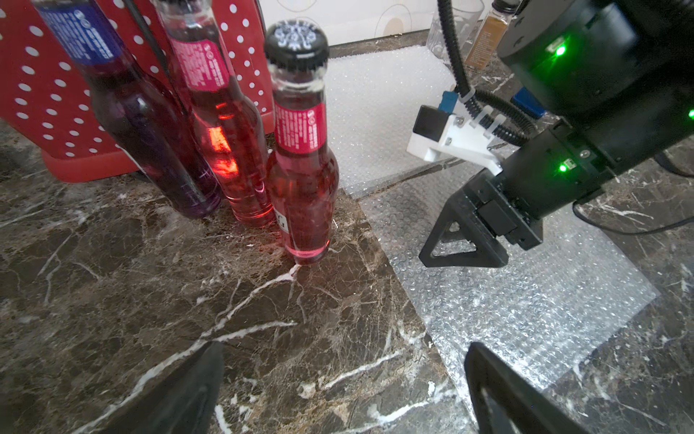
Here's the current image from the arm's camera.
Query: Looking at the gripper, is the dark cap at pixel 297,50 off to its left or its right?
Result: Left, as far as I can tell.
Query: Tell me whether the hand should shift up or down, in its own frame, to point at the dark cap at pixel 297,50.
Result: It's up in the gripper's frame.
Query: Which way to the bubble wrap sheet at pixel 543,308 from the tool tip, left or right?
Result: My answer: right.
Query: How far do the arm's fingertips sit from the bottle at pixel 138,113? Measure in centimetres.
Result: I'd put it at 21.0 centimetres.
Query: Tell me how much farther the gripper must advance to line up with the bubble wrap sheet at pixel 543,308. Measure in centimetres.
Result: 14.5 centimetres forward.
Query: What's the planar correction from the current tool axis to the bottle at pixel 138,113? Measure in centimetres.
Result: Go 15.0 centimetres left and 7.1 centimetres up.
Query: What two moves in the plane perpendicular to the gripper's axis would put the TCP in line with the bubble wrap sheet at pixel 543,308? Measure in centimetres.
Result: Go 23.4 centimetres right and 12.9 centimetres down.
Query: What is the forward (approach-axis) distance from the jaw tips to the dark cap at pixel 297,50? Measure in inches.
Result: Roughly 2.1 inches ahead of the tips.
